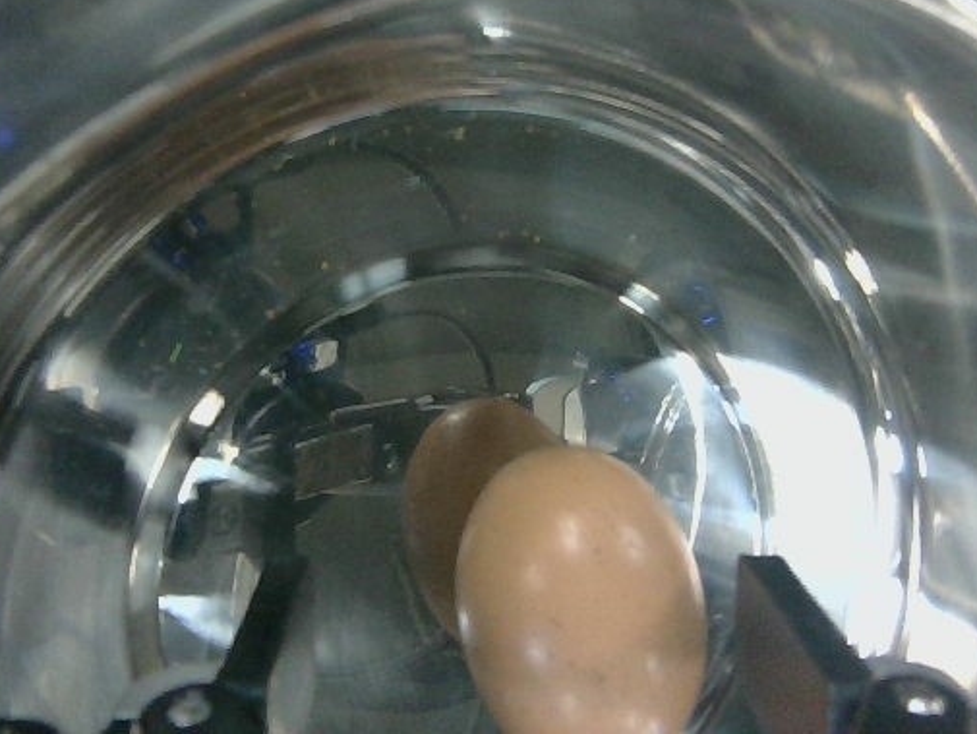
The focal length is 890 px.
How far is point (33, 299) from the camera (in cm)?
13.6
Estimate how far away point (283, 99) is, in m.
0.14
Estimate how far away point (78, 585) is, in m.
0.16
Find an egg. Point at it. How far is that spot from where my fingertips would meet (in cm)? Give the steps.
Where the fingertips would meet: at (521, 594), depth ≈ 16.0 cm
Egg: at (577, 580), depth ≈ 13.2 cm
Forward = object depth - fingertip depth = 13.2 - 16.0 = -2.8 cm
Right of the fingertips ≈ 0.6 cm
Down from the fingertips ≈ -1.2 cm
Distance = sqrt(forward^2 + right^2 + down^2) = sqrt((-2.8)^2 + 0.6^2 + (-1.2)^2) = 3.1 cm
